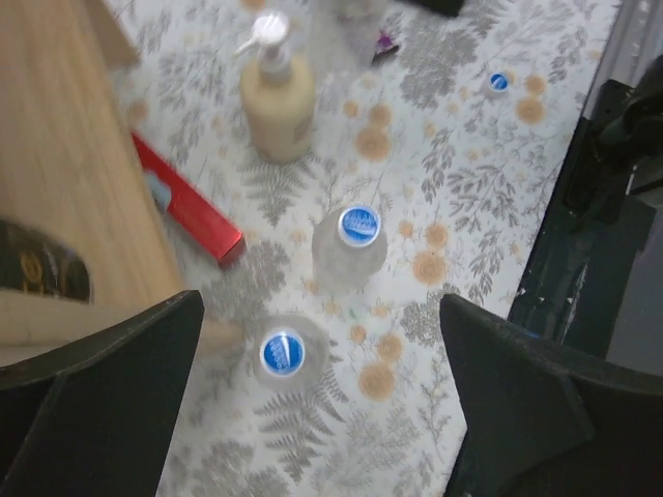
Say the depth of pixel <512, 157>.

Measured from the camera, pixel <512, 157> is 20.6 in away.

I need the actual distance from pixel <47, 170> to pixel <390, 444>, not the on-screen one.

The distance separating pixel <47, 170> and pixel <390, 444> is roughly 16.2 in.

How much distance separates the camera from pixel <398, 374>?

The camera sees pixel <398, 374> at a depth of 18.2 in.

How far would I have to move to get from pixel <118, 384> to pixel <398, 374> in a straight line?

The estimated distance from pixel <398, 374> to pixel <118, 384> is 16.0 in.

